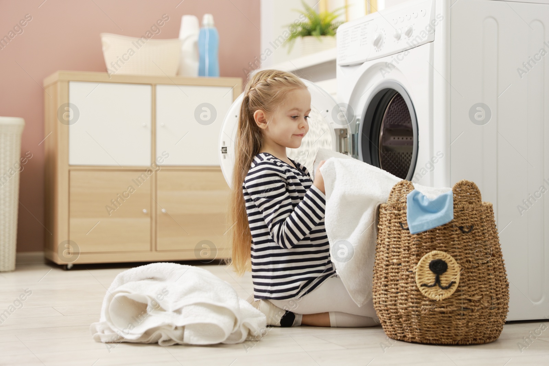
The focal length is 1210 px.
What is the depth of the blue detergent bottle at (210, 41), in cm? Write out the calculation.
Endpoints: (208, 14), (209, 76)
Physical size ≈ 27.9 cm
Size in the image = √((209 - 208)² + (76 - 14)²) = 62 px
Distance from the camera = focal length · physical size / size in the image = 1210 · 27.9 / 62 = 544.5 cm
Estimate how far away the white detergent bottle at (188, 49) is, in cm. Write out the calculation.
Endpoints: (190, 15), (187, 76)
Physical size ≈ 27.5 cm
Size in the image = √((190 - 187)² + (76 - 15)²) = 61 px
Distance from the camera = focal length · physical size / size in the image = 1210 · 27.5 / 61 = 545.5 cm
